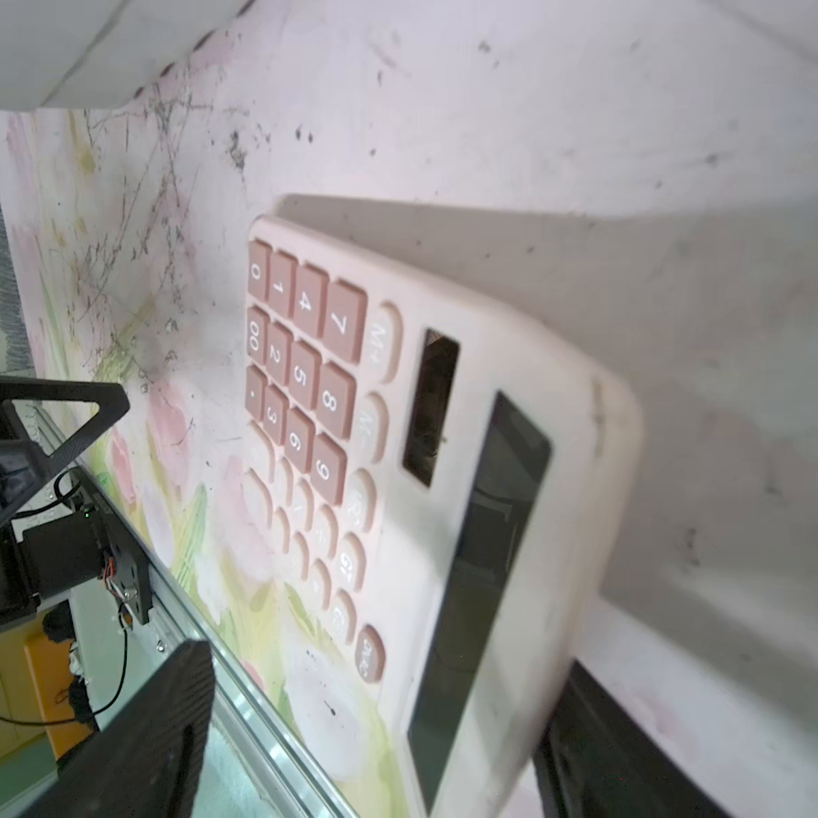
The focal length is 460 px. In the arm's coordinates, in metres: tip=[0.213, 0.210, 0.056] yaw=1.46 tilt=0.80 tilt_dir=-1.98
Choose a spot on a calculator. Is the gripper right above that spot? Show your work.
Calculator: at (443, 435)
Where the gripper would land: (418, 616)
Gap right in the picture ≈ 0.003 m
Gap up in the picture ≈ 0.042 m
Picture right, in the arm's axes = (cos(yaw), sin(yaw)) = (cos(1.46), sin(1.46)) = (0.111, 0.994)
Picture up, in the arm's axes = (-sin(yaw), cos(yaw)) = (-0.994, 0.111)
Move = gap right × picture right + gap up × picture up = 0.003 × (0.111, 0.994) + 0.042 × (-0.994, 0.111) = (-0.041, 0.008) m
Target = tip + move = (0.213, 0.210) + (-0.041, 0.008) = (0.172, 0.218) m
Distance to move = √((-0.041)² + 0.008²) = 0.042 m
Lined up (within 0.02 m)? 0.042 ≥ 0.02, so no
